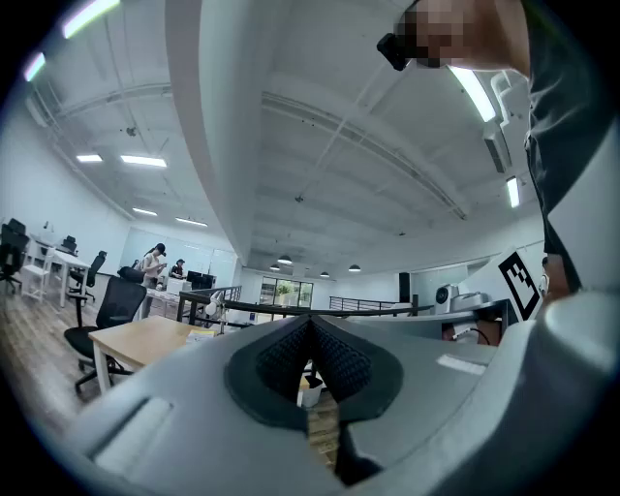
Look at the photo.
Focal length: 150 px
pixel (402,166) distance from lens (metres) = 2.18
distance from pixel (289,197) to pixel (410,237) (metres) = 4.65
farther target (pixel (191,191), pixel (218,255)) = pixel (218,255)
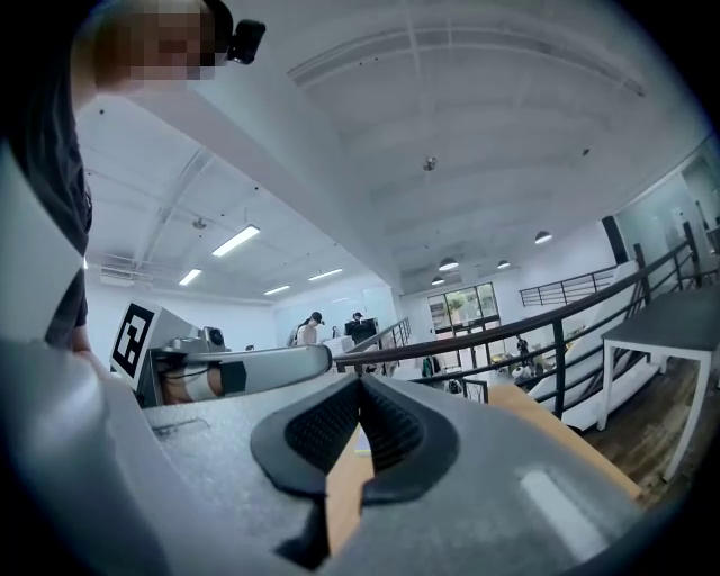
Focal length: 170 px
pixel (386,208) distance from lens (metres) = 3.65
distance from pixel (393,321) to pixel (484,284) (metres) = 4.21
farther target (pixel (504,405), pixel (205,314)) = pixel (205,314)
